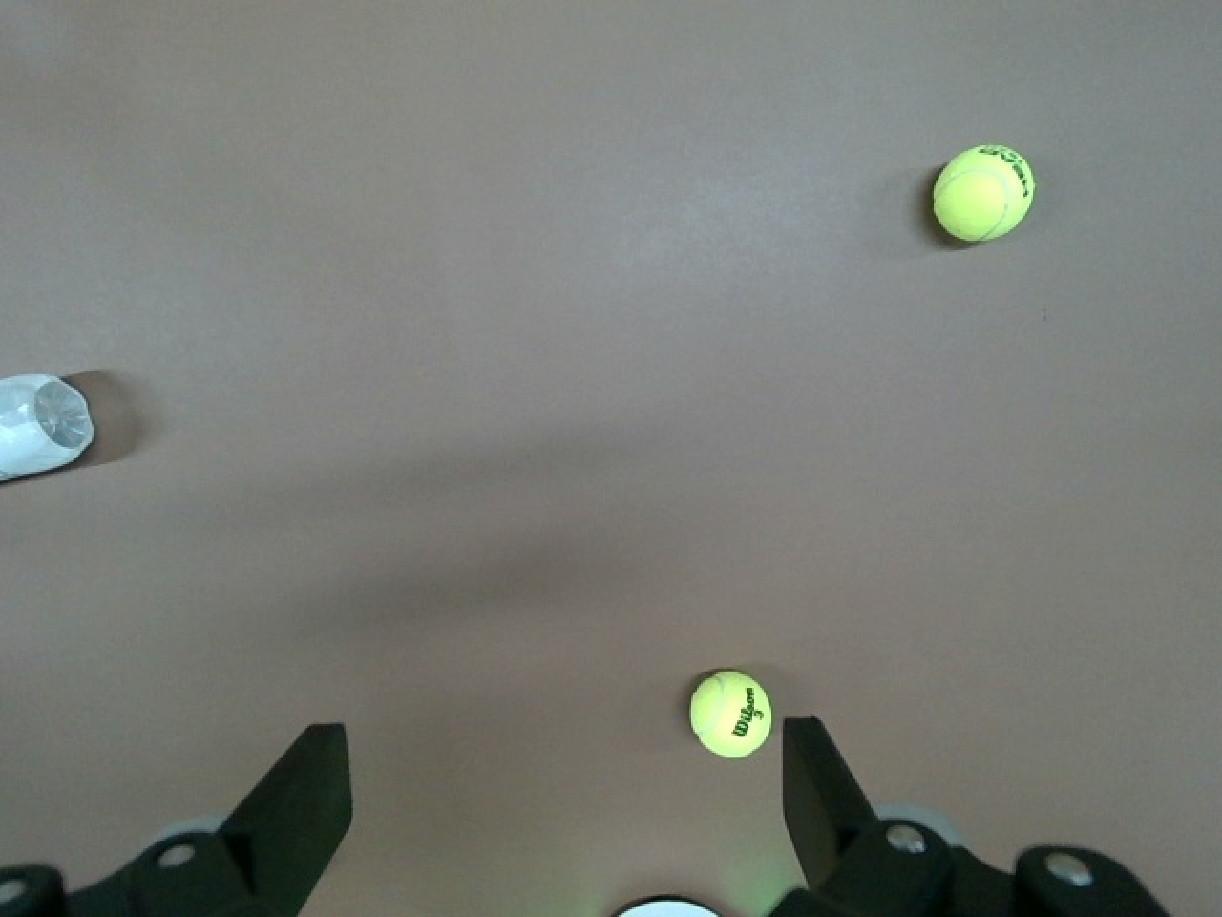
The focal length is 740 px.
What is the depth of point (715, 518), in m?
0.627
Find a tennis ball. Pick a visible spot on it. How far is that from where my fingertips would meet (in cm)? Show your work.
Where the fingertips would meet: at (567, 730), depth ≈ 16.4 cm
Tennis ball: at (986, 186), depth ≈ 52.2 cm
Ahead = object depth − fingertip depth = 52.2 − 16.4 = 35.8 cm
Right of the fingertips ≈ 27.4 cm
Down from the fingertips ≈ -25.6 cm
Straight-line distance = √(ahead² + right² + down²) = √(35.8² + 27.4² + (-25.6)²) = 51.8 cm
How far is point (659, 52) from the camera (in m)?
0.558
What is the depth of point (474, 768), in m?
0.677
